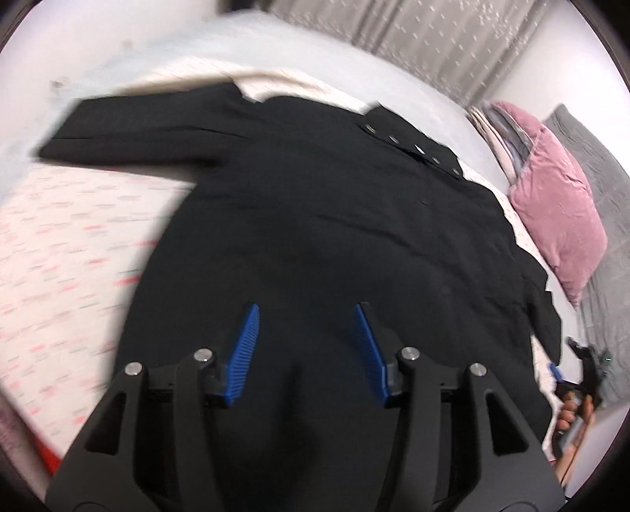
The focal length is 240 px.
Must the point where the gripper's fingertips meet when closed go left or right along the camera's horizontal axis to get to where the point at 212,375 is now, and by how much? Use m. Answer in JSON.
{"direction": "left", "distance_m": 0.030}

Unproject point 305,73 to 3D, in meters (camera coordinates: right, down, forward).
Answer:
(0.002, -0.479, 0.526)

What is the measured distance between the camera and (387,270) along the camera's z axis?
0.225 m

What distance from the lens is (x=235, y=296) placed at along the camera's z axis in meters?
0.182

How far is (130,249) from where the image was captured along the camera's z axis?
7.41 inches

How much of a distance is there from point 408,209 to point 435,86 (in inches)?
91.54

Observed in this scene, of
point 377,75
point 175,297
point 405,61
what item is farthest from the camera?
point 405,61

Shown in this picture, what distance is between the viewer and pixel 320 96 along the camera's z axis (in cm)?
43.4

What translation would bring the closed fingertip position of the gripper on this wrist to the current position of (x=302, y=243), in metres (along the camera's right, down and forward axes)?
(-0.002, -0.041, 0.085)

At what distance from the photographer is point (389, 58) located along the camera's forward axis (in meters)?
1.574

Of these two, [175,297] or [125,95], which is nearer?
[175,297]

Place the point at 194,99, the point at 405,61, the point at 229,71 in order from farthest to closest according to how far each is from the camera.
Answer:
1. the point at 405,61
2. the point at 229,71
3. the point at 194,99

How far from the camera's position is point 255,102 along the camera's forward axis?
0.323 metres

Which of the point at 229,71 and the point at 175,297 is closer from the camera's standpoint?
the point at 175,297

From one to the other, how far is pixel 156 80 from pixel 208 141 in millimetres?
303

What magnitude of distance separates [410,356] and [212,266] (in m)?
0.163

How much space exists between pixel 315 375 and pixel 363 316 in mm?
102

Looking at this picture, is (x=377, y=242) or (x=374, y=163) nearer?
(x=377, y=242)

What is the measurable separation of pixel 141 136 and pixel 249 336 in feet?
0.964

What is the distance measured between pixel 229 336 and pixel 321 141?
0.278m

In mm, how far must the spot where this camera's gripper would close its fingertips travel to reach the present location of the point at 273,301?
66

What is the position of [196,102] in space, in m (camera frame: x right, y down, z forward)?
(-0.160, -0.217, 0.282)

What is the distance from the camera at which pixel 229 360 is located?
7.4 centimetres

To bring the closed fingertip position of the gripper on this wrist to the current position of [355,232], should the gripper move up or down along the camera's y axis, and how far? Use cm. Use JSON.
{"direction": "up", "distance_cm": 5.3}

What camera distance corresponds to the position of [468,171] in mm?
493

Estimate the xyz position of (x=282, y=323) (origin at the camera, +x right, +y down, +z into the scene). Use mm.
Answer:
(-18, 58, 186)

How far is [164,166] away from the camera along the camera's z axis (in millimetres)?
243
